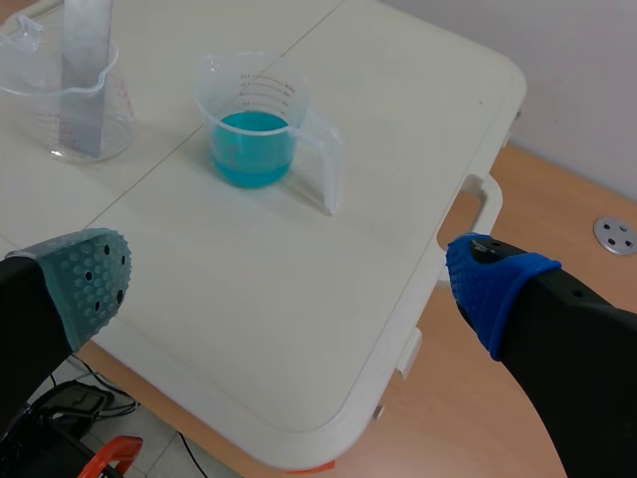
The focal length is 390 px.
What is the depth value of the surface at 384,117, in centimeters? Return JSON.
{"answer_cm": 43.2}

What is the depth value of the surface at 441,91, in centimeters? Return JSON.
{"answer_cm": 46.3}

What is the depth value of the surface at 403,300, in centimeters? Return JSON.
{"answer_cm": 32.8}

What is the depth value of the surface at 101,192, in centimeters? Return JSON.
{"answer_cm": 34.3}

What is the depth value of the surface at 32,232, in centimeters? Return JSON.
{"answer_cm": 31.7}

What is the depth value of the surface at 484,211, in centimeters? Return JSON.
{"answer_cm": 39.9}

